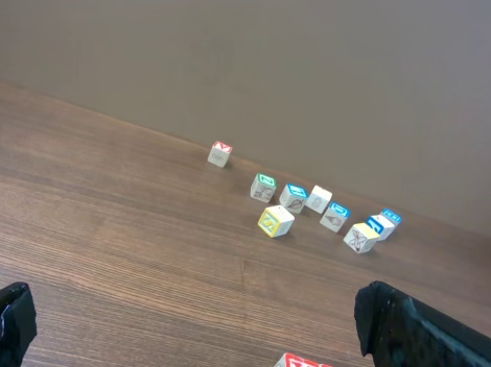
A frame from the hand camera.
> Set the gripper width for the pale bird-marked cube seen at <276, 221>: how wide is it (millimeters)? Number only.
41
